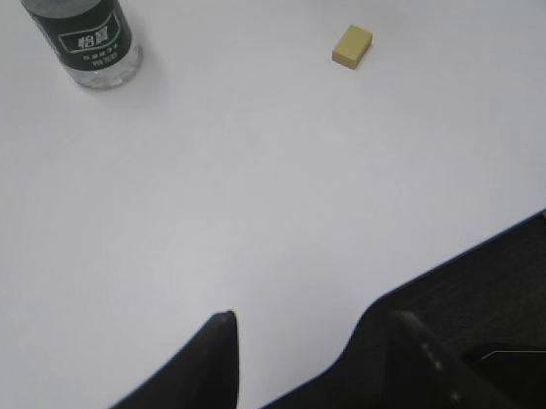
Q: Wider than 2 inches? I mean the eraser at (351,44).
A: no
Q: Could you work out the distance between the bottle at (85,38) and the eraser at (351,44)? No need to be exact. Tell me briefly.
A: 8 inches
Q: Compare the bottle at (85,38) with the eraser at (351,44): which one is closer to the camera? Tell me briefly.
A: Closer: the bottle
